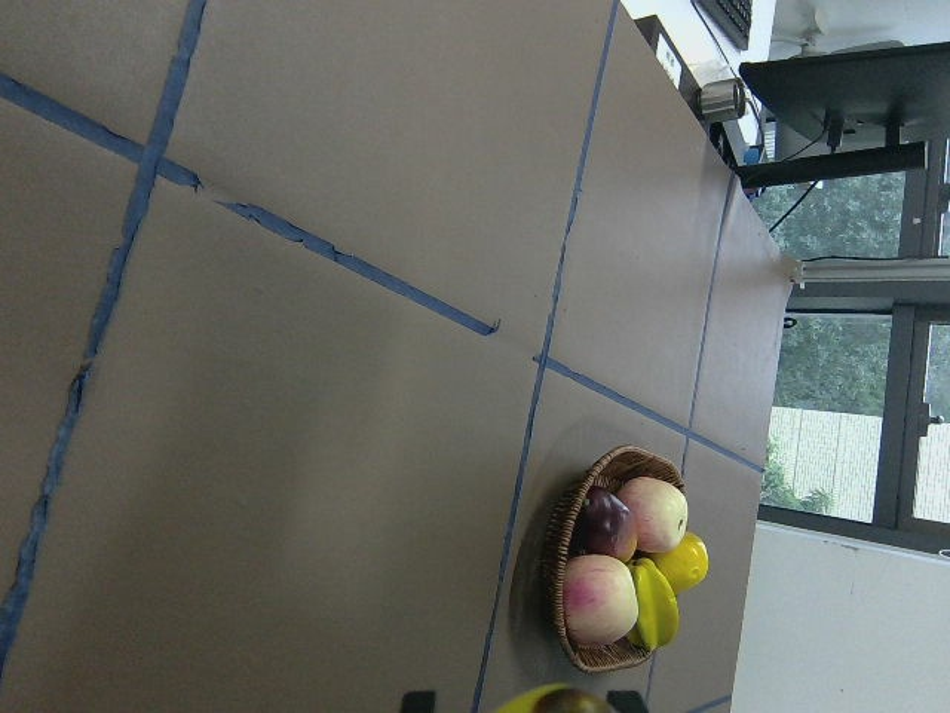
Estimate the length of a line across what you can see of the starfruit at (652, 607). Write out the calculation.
True size ~ 9.2 cm
Edge pixels: (652, 649), (654, 562)
Apparent size = sqrt((654 - 652)**2 + (649 - 562)**2) = 87 px
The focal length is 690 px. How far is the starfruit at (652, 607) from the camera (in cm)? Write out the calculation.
Distance from the camera = focal length * true size / apparent size = 690 * 9.2 / 87 = 73.0 cm
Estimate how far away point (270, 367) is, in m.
0.415
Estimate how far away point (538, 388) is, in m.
0.649
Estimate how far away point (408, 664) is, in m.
0.527
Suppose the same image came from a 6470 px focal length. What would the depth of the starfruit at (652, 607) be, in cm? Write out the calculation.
Distance from the camera = focal length * true size / apparent size = 6470 * 9.2 / 87 = 684.2 cm
